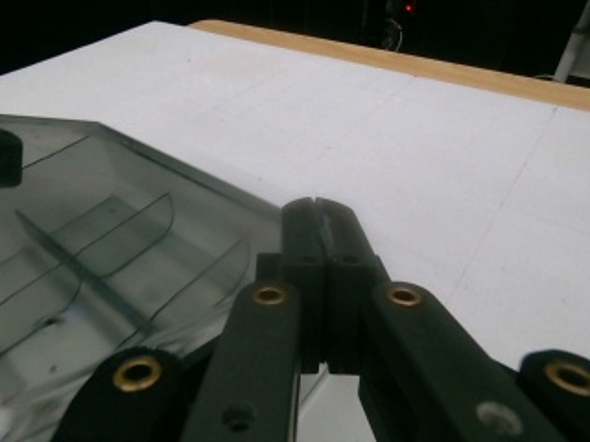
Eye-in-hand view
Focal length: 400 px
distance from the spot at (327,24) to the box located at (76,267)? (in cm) 150.6 cm
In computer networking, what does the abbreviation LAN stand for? Local area network
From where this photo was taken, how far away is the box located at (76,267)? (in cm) 21.2 cm
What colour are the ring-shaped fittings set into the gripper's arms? The ring-shaped fittings are a brassy gold colour.
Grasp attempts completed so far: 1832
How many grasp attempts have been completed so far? 1832 grasp attempts
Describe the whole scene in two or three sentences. A dark robot gripper with its two fingers together reaches over a pale tabletop. To its left is a clear plastic container with angled corners and dividers inside. Beyond the table's wood-coloured edge, the background is mostly dark.
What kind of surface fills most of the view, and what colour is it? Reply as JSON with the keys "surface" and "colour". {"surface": "tabletop", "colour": "white"}
